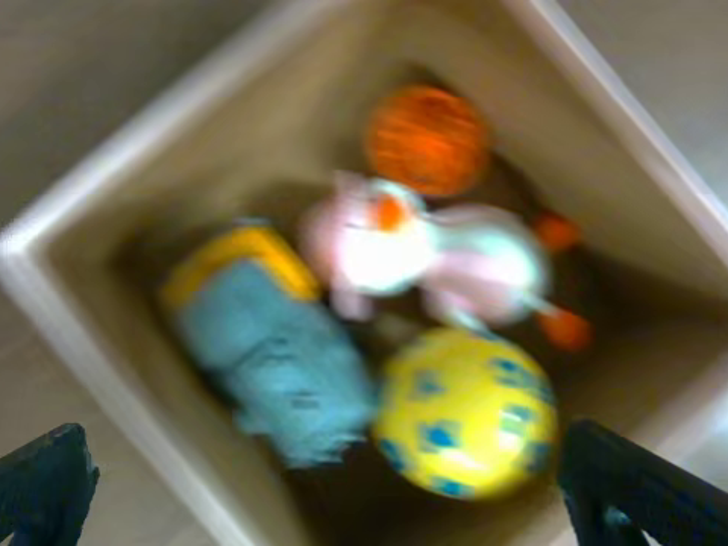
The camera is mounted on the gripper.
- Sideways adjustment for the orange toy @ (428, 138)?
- The left-right offset of the orange toy @ (428, 138) with respect to the end effector is 4.4 cm to the right.
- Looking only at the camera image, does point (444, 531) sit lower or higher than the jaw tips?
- In the camera image, point (444, 531) appears lower than the jaw tips.
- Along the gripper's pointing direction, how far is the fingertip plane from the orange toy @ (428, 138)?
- Along the tool axis, the orange toy @ (428, 138) sits beyond the tool tip by 15.7 cm.
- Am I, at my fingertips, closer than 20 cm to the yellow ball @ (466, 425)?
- Yep
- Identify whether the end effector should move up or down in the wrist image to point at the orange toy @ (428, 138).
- In the wrist camera frame, the gripper points at the orange toy @ (428, 138) by going up.
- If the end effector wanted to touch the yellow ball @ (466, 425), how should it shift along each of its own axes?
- The TCP reaches the yellow ball @ (466, 425) after a tool-frame translation of 4.8 cm to the right, 5.1 cm down and 6.1 cm forward.
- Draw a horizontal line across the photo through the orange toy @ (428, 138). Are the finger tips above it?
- Nope.
